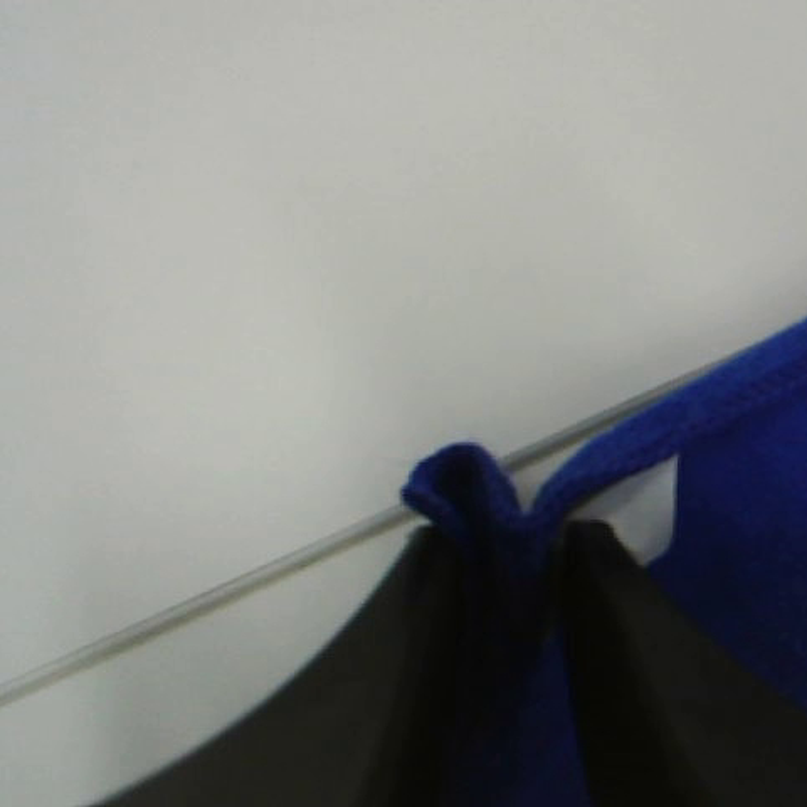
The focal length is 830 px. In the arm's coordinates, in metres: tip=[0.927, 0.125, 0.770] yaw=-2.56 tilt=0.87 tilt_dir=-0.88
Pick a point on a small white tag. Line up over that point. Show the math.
Small white tag: pixel (644, 513)
Spot straight below the gripper: (527, 642)
Error right in the image: about 0.023 m
Error up in the image: about 0.018 m
Image right, in the arm's axes = (cos(yaw), sin(yaw)) = (cos(-2.56), sin(-2.56)) = (-0.836, -0.549)
Image up, in the arm's axes = (-sin(yaw), cos(yaw)) = (0.549, -0.836)
Move = error right * image right + error up * image up = 0.023 * (-0.836, -0.549) + 0.018 * (0.549, -0.836) = (-0.009, -0.028) m
Goal = tip + move = (0.927, 0.125) + (-0.009, -0.028) = (0.918, 0.097) m
Distance to move = sqrt((-0.009)^2 + (-0.028)^2) = 0.029 m
Lined up before moving (within 0.02 m)? 0.029 >= 0.02, so no
